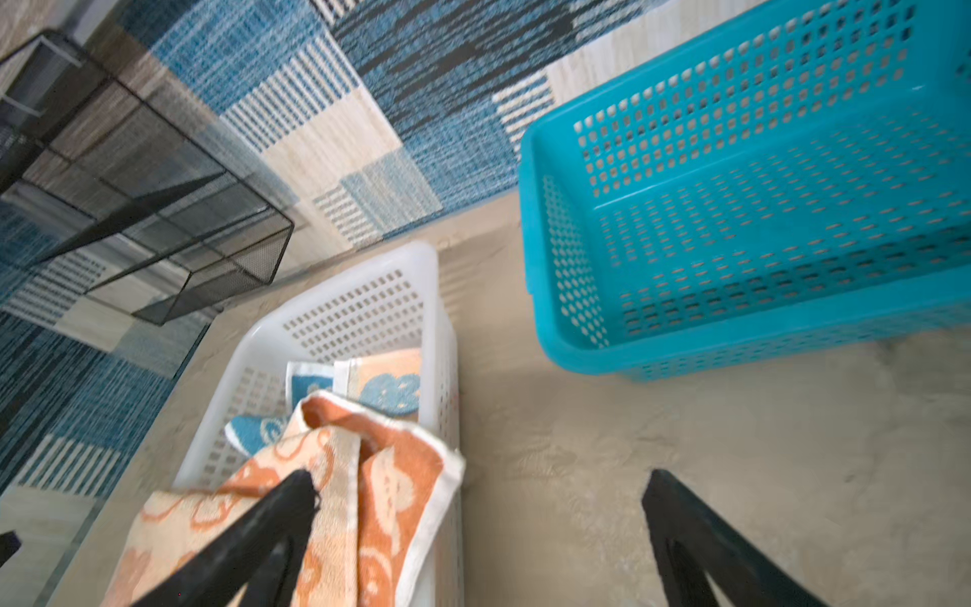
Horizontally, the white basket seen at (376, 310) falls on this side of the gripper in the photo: left
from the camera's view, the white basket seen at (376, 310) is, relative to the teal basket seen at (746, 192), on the left.
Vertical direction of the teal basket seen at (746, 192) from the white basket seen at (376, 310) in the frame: up
